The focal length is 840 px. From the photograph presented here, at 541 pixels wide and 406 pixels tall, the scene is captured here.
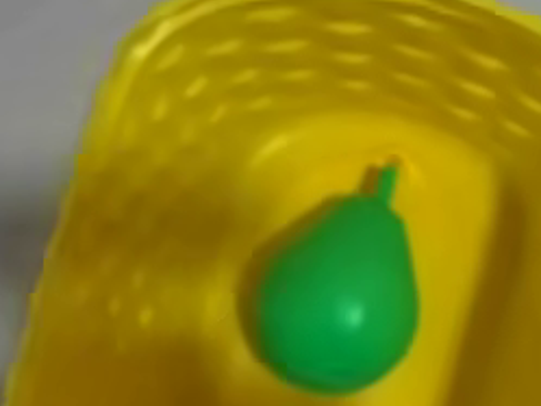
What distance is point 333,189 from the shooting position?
378 mm

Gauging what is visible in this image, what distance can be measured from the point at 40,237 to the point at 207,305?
0.319 ft

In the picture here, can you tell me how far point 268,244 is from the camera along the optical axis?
369mm

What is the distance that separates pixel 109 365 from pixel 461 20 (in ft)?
0.61

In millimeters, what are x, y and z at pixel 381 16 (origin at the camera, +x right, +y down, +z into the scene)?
(39, -69, 303)

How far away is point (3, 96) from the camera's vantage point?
0.43 m

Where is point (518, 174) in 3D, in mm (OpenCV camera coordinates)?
(106, -13, 352)

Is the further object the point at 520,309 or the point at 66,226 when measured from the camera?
the point at 520,309

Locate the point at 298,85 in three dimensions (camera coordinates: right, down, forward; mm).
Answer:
(12, -50, 357)

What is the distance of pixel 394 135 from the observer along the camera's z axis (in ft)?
1.25

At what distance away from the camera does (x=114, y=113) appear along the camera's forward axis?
297 mm

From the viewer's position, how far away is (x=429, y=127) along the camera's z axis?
37.2cm

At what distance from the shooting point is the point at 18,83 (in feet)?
1.40

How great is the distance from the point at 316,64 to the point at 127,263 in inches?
4.34

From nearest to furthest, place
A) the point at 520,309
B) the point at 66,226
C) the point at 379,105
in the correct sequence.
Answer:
the point at 66,226
the point at 520,309
the point at 379,105

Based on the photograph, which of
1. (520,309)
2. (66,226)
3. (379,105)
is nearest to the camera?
(66,226)

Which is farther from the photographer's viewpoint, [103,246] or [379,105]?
[379,105]

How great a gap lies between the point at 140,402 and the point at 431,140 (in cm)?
17.2

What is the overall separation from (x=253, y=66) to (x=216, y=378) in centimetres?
13.4

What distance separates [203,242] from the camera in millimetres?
368

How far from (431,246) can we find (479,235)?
22mm

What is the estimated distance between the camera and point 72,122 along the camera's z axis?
1.365ft

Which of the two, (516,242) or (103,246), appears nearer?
(103,246)
